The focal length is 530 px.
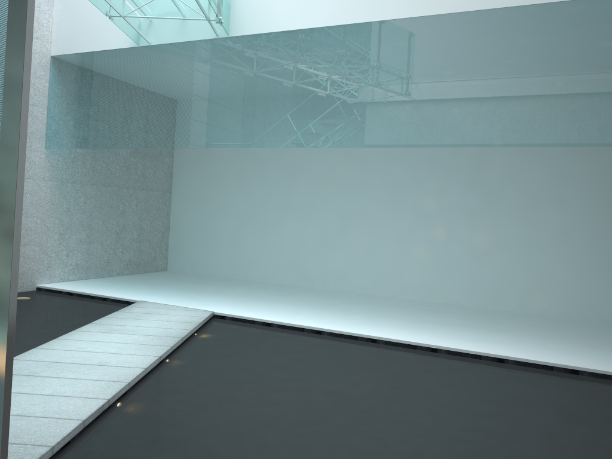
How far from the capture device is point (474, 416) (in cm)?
285

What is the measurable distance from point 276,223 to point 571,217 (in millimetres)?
3693

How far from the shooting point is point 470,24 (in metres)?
4.17

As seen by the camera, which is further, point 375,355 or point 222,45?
point 222,45

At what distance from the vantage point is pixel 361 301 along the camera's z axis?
6209 millimetres

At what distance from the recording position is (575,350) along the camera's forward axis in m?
4.28

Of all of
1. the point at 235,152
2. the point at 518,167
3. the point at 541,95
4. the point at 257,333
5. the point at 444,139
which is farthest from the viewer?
the point at 235,152

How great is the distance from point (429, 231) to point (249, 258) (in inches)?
102

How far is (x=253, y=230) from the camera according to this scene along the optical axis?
756 centimetres

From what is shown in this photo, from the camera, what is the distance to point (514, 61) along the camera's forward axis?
4.02 m

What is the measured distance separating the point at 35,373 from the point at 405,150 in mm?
4929

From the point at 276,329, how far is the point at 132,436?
7.97 ft

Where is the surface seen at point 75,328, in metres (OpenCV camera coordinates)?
(-1.89, 0.96, 4.34)

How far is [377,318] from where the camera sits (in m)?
5.18

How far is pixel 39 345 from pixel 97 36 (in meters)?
3.55

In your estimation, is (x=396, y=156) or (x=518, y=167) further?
(x=396, y=156)

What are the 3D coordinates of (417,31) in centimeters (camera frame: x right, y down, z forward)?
(91, -147, 434)

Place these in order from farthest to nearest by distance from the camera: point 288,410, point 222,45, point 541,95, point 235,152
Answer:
point 235,152 > point 222,45 > point 541,95 > point 288,410

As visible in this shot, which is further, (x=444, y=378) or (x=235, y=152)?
(x=235, y=152)

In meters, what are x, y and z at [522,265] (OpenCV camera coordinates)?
(2.48, 0.62, 6.07)

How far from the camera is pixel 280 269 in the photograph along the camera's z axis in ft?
24.2

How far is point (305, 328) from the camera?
4.67 metres

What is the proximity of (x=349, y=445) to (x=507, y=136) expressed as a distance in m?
2.67
